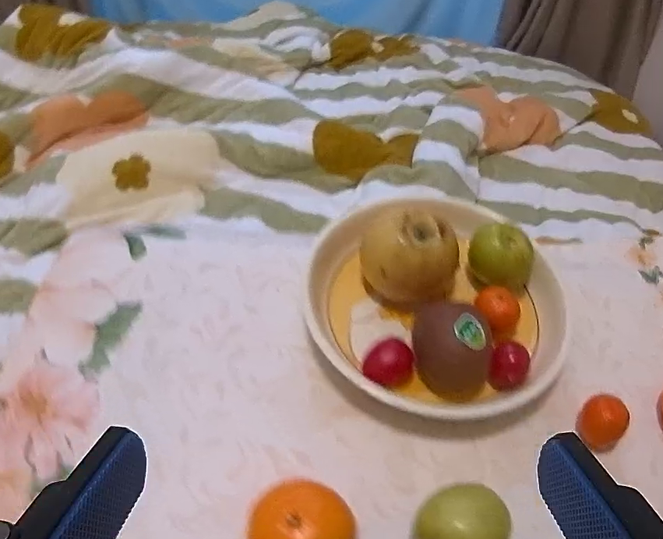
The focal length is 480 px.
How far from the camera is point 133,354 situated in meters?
0.326

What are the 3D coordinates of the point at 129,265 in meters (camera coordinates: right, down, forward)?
(-0.171, -0.005, 0.384)

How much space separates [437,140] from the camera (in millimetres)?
752

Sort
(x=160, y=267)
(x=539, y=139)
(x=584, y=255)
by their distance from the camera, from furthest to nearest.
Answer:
(x=539, y=139) → (x=584, y=255) → (x=160, y=267)

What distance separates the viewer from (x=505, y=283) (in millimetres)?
346

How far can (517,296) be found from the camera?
1.188 feet

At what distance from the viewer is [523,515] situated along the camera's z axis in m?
0.255

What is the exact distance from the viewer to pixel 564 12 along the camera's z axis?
45.22 inches

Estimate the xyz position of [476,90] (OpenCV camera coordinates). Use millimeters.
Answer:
(297, -375, 917)

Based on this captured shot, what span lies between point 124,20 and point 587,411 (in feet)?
5.502

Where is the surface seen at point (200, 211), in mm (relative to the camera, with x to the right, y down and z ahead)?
(-198, -89, 707)

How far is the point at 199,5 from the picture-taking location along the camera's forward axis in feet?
4.396

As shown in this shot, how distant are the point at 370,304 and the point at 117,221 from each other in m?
0.496

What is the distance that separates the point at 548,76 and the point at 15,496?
1314 millimetres

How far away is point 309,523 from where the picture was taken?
0.212m

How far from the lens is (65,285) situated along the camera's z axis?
0.366 metres

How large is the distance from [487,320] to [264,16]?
1126 millimetres

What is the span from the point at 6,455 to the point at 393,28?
1.517 meters

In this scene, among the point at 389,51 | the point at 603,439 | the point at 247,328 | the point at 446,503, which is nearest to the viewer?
the point at 446,503

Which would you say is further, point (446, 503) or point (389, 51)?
point (389, 51)

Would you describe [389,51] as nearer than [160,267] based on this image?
No

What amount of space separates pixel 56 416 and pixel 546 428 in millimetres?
344

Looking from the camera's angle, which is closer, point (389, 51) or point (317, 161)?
point (317, 161)
